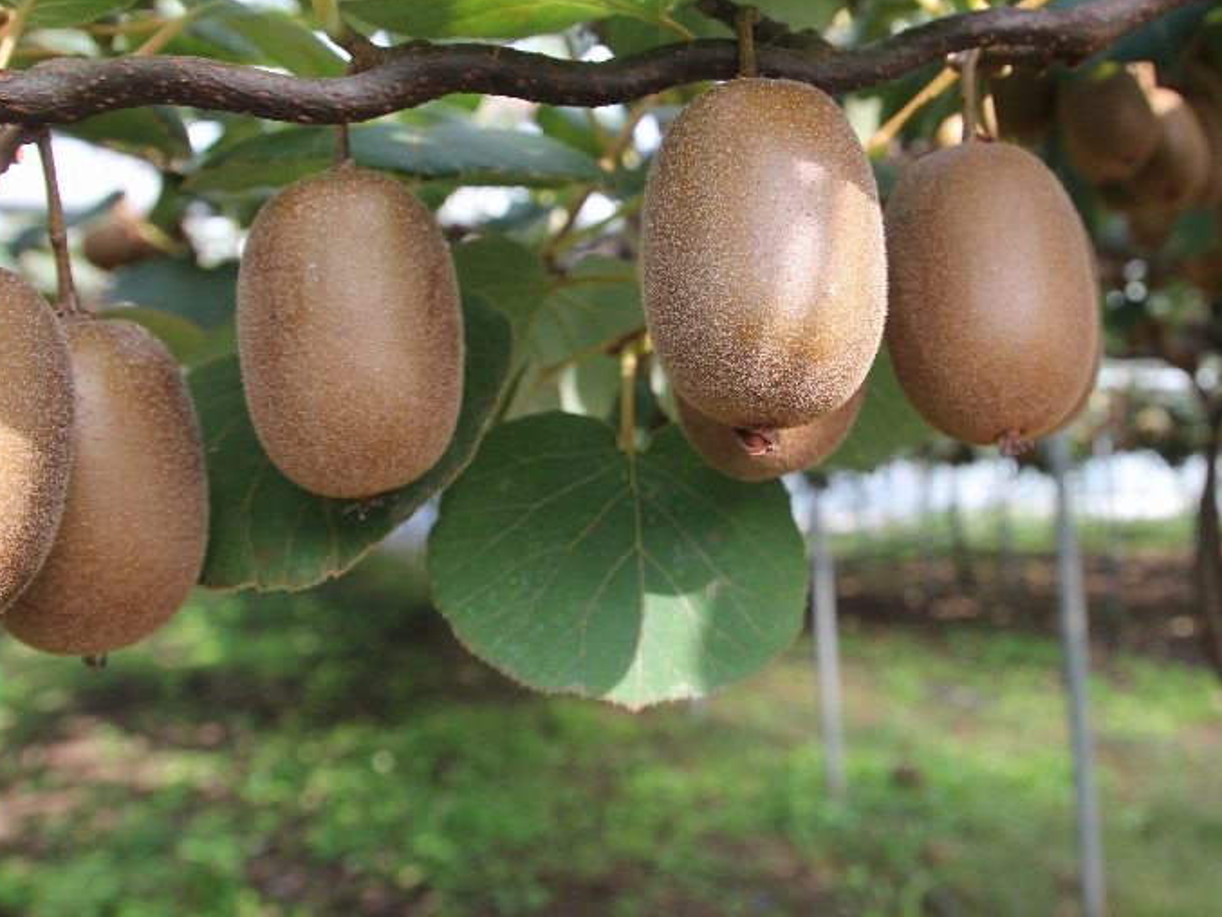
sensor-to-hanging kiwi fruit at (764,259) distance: 24.4 cm
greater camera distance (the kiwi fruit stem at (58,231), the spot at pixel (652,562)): the spot at pixel (652,562)
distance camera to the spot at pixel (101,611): 26.5 cm
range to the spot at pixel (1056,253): 28.8 cm
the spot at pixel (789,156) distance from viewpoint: 25.0 cm
